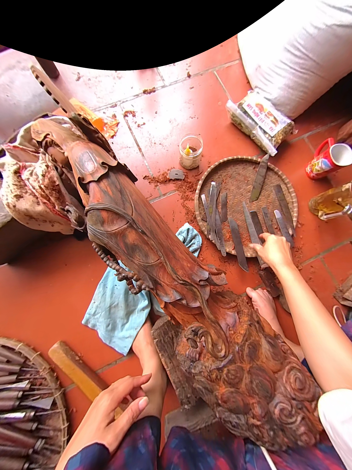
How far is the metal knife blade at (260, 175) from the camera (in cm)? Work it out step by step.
Edge pixels: (266, 154), (253, 201)
Physical span ≈ 17.1 cm
Span in the image = √((266 - 253)² + (201 - 154)²) = 49 px
Focal length ≈ 150 px
Depth = focal length × physical span / span in the image = 150 × 17.1 / 49 = 52.3 cm
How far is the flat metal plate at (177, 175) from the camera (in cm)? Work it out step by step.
Edge pixels: (168, 174), (184, 174)
Physical span ≈ 5.7 cm
Span in the image = 184 - 168 = 16 px
Depth = focal length × physical span / span in the image = 150 × 5.7 / 16 = 53.4 cm
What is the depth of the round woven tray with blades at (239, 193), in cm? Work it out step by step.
Edge pixels: (194, 206), (298, 206)
Physical span ≈ 35.1 cm
Span in the image = 298 - 194 = 104 px
Depth = focal length × physical span / span in the image = 150 × 35.1 / 104 = 50.6 cm
